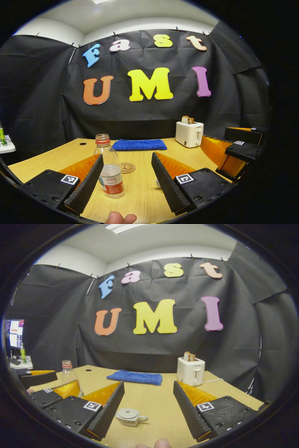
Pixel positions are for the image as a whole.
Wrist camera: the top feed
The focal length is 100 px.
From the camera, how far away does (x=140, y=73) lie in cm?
72.8

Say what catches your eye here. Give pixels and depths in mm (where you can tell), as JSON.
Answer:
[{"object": "water bottle", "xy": [109, 169]}, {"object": "coaster", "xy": [127, 167], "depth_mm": 325}]

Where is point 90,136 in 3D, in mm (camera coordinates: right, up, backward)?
(-481, -239, -705)

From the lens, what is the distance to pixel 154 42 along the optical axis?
2.481 ft

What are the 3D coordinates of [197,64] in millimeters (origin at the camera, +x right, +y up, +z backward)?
(465, 482, -732)

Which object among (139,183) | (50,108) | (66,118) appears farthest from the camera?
(66,118)

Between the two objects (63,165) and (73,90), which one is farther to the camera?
(73,90)

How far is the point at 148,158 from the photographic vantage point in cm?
41.6

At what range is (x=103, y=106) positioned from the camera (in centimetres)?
70.9

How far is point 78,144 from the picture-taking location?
0.520m

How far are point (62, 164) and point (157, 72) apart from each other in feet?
2.924

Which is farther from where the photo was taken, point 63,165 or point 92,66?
point 92,66

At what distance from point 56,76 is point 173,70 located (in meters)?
1.097

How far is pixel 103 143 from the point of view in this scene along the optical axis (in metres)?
0.161

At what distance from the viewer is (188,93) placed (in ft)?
2.412

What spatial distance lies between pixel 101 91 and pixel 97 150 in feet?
2.288

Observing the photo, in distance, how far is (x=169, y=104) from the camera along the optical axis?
72.3 cm

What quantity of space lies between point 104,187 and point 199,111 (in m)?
0.819
